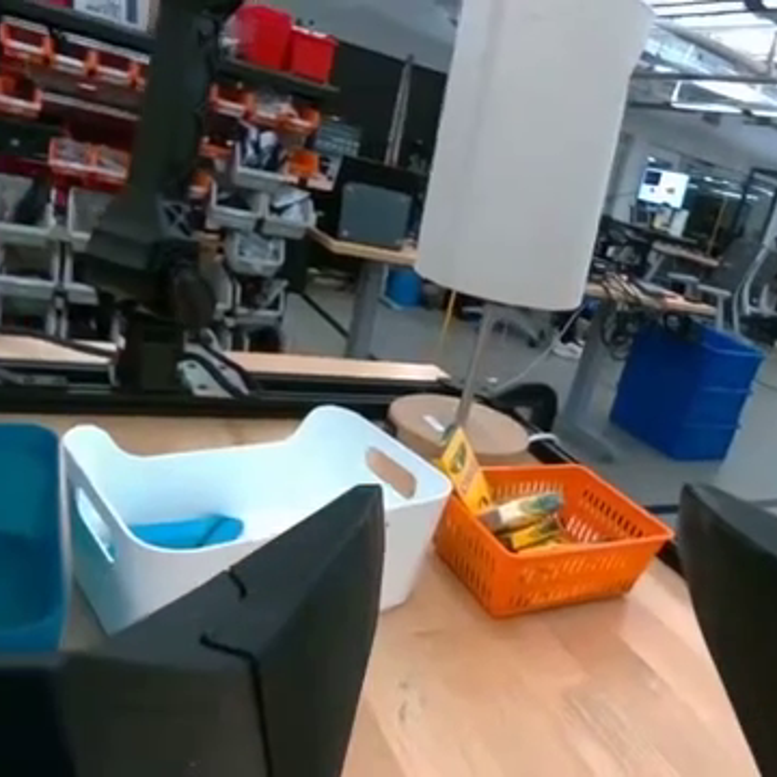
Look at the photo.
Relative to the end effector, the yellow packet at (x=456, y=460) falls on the left.
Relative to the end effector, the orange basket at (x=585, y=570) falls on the right.
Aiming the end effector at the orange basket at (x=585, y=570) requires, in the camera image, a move down.
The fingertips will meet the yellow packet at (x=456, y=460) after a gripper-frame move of 17 mm to the left, 162 mm down and 344 mm forward.
